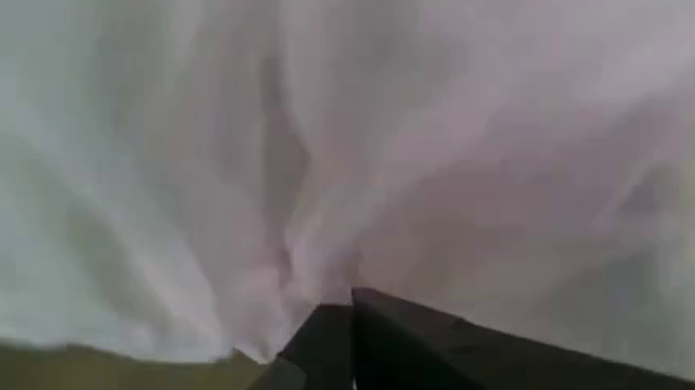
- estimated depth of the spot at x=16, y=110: 14.7 cm
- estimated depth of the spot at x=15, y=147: 14.9 cm
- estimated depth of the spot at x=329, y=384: 6.6 cm
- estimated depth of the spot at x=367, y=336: 8.1 cm
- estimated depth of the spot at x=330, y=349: 7.6 cm
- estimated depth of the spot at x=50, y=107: 14.8 cm
